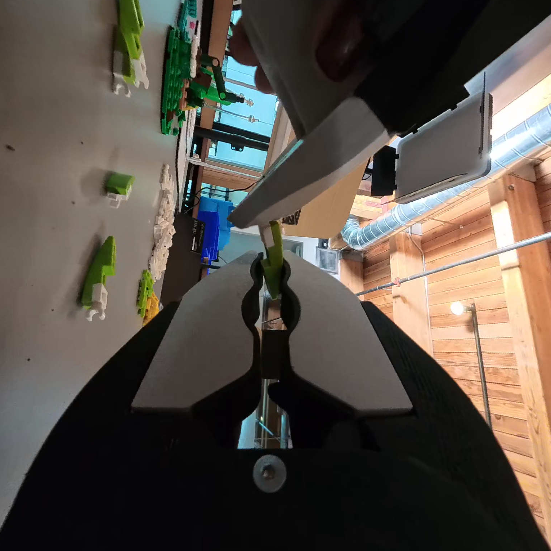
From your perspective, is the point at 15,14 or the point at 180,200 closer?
the point at 15,14

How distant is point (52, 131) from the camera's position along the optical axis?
0.074 m

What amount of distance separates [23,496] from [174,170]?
0.438 meters

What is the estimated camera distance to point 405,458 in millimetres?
56

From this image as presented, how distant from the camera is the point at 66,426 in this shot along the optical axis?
0.061 meters

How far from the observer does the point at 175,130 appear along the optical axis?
0.331 m

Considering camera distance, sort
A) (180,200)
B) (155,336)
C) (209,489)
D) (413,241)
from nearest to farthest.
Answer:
1. (209,489)
2. (155,336)
3. (180,200)
4. (413,241)

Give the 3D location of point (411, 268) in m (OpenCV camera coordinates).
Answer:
(1.590, -0.098, 3.435)

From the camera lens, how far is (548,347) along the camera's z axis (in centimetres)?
205.7

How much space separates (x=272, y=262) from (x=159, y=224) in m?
0.221

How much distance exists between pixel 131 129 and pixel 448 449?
0.181 m

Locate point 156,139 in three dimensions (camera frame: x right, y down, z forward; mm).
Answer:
(-95, -108, 226)

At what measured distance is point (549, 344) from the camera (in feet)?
6.786

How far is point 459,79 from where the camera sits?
62 mm

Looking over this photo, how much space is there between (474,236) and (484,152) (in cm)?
275.1

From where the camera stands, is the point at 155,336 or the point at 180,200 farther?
the point at 180,200

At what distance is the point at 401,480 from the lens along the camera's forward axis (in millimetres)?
50

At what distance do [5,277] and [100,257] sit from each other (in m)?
0.059

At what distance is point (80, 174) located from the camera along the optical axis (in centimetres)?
9.5

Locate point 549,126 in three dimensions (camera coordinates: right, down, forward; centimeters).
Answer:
(159.4, -88.0, 170.5)

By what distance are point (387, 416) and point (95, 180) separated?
0.123 metres

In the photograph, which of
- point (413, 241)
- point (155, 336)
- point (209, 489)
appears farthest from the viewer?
point (413, 241)

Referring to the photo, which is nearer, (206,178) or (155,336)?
(155,336)
